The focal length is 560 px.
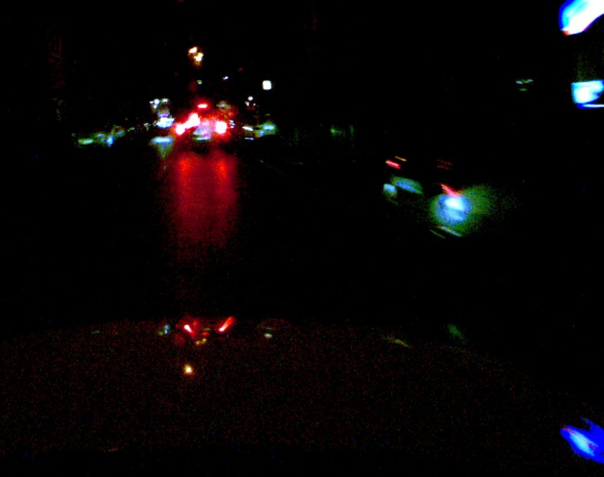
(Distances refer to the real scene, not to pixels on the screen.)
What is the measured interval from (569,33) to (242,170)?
10.5 m

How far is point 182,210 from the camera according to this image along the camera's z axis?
857 cm

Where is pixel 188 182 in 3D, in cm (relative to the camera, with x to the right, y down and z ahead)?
(-257, -115, 1222)

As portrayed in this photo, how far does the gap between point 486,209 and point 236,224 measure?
3.47m

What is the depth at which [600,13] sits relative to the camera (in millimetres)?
13829

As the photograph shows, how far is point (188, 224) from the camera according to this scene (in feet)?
26.3

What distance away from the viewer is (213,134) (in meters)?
23.0

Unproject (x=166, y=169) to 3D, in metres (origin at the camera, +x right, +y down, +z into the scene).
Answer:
(-3.73, -1.73, 14.86)

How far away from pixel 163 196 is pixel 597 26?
518 inches

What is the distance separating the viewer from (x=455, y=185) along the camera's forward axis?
5602 mm

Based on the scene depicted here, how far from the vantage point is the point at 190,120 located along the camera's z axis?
22807mm

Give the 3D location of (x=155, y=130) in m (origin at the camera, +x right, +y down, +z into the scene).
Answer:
(-10.40, -7.19, 37.91)

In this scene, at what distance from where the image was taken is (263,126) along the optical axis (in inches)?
1034

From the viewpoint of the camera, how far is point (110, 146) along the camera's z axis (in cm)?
2312

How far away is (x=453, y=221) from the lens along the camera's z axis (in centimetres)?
562
